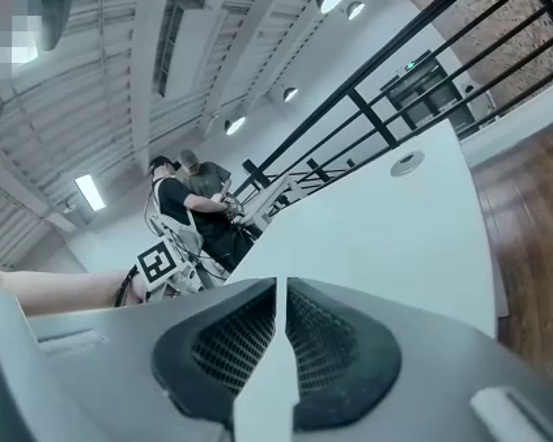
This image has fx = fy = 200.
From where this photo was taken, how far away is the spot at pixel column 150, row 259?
0.29 m
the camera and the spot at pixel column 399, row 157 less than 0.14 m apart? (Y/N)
N
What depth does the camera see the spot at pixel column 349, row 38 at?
3.41 m
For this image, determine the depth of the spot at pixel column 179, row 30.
1.36 m
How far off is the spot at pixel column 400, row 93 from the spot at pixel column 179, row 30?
5.18 m
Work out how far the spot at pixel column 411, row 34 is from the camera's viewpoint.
0.65 m
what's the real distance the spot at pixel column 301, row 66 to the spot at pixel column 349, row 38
1.53 m
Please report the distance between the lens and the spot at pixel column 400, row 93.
3.89 m
